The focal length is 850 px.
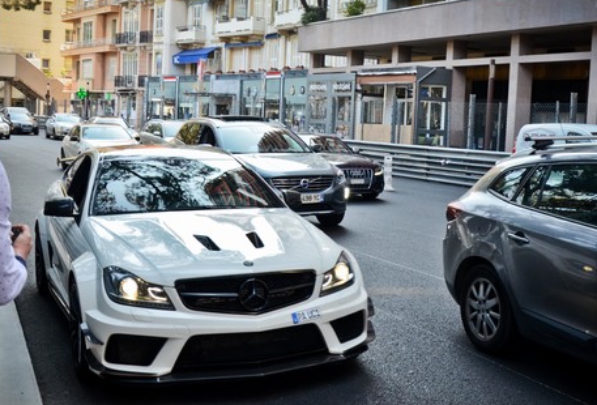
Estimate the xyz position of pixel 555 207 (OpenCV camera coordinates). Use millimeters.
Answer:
(1834, 34, 6174)

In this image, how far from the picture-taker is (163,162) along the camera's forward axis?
24.1 feet

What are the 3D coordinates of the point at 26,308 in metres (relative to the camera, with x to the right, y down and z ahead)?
(-2.54, 0.99, 7.85)

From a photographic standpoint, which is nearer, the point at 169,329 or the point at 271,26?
the point at 169,329

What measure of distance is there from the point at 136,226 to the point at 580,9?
26534 millimetres

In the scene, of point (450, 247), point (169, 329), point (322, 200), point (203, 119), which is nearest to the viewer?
point (169, 329)

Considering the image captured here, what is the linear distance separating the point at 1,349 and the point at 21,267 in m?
3.57

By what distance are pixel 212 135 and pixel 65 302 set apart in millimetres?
9462

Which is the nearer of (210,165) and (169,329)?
(169,329)

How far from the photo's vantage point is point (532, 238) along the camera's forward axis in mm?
6141

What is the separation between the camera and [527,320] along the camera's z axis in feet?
20.2

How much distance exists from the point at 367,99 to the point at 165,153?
27414mm

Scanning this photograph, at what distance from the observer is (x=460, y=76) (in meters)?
36.0

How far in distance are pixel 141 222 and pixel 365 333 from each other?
5.98 ft

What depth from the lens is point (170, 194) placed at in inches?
271

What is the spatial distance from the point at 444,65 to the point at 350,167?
18.6 metres

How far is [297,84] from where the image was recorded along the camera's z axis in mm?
39310

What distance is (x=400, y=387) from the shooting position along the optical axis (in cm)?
581

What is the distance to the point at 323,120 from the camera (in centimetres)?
3636

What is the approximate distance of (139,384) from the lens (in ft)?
17.1

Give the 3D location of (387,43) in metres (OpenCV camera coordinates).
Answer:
(4.02, -7.19, 39.16)

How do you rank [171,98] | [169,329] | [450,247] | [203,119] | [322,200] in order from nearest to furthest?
1. [169,329]
2. [450,247]
3. [322,200]
4. [203,119]
5. [171,98]
